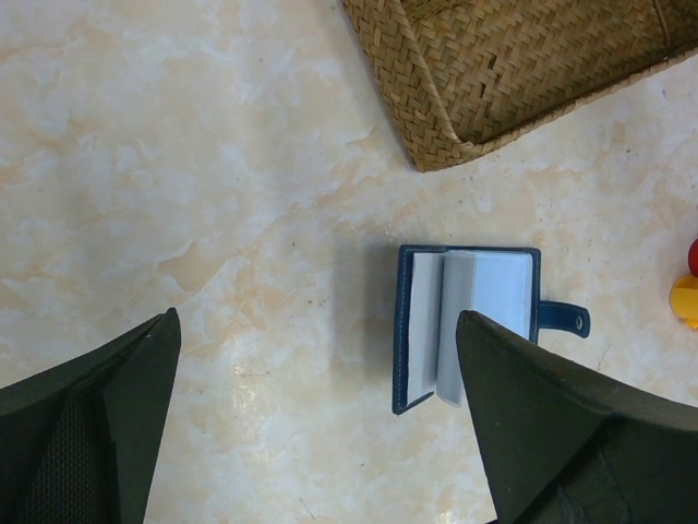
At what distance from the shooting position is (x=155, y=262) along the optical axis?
29.4 centimetres

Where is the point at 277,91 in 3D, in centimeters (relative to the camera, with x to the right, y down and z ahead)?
(-4.8, -11.5, 31.3)

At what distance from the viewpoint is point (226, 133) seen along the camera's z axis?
30.5 centimetres

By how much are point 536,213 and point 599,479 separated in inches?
12.78

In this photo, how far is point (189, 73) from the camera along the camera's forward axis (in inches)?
11.67

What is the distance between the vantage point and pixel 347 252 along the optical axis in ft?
1.09

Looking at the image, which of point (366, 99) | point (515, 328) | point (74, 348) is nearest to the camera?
point (74, 348)

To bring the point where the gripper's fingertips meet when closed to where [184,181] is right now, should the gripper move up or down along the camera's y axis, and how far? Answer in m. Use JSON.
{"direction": "up", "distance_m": 0.071}

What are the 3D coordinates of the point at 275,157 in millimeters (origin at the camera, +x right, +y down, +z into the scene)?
(-50, -70, 314)

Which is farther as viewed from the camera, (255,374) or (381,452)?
(381,452)

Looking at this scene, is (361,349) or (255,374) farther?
(361,349)

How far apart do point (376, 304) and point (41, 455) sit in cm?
27.6

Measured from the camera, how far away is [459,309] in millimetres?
306

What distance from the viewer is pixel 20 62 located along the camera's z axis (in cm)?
26.8

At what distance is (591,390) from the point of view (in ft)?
0.28

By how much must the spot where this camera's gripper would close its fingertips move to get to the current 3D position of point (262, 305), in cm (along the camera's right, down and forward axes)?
(-4.9, 1.0, 16.7)

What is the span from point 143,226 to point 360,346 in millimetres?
168

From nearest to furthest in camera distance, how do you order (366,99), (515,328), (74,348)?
(74,348), (366,99), (515,328)

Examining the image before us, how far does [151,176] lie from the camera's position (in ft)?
0.96

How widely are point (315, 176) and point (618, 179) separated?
0.830 feet

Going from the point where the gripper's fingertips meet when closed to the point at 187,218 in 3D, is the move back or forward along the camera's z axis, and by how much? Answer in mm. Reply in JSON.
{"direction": "forward", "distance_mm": 150}

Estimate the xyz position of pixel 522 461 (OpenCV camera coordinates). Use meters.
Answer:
(0.037, 0.043, 0.103)

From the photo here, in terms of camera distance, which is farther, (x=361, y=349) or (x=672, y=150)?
(x=672, y=150)

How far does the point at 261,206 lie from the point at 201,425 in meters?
0.15

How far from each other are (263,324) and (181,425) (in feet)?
0.28

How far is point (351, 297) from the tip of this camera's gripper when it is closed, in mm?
185

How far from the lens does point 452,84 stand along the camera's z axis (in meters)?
0.35
